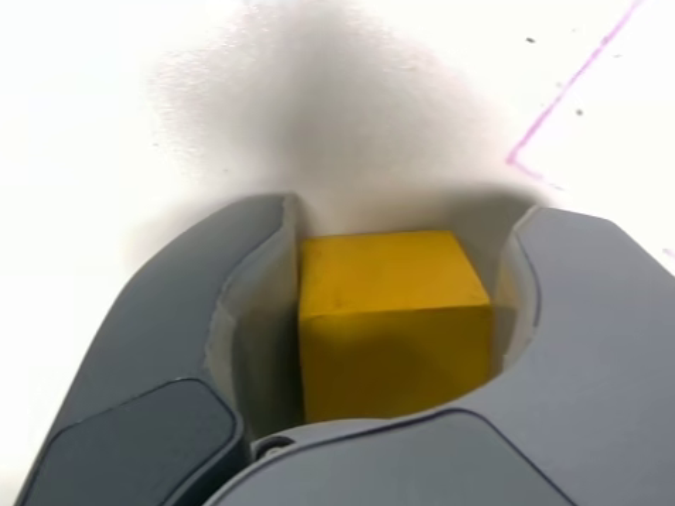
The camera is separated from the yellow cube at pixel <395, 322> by 11 cm.
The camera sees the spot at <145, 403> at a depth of 7 cm.
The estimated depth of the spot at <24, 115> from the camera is 13 cm.
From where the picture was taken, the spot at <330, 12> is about 13 cm away.
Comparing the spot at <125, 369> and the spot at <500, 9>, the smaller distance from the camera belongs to the spot at <125, 369>.
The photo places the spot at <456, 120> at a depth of 14 cm.
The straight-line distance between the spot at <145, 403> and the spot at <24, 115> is 9 cm.
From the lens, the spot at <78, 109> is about 13 cm away.
